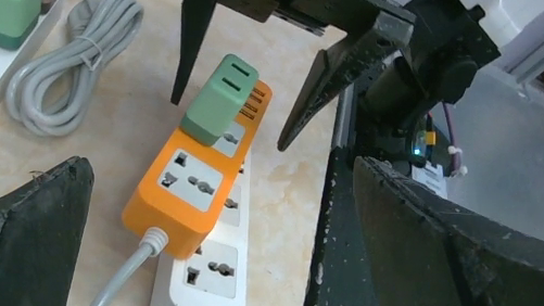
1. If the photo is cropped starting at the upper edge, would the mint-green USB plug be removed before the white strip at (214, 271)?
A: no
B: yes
B: yes
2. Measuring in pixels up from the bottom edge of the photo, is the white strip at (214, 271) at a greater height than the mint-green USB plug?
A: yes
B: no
B: no
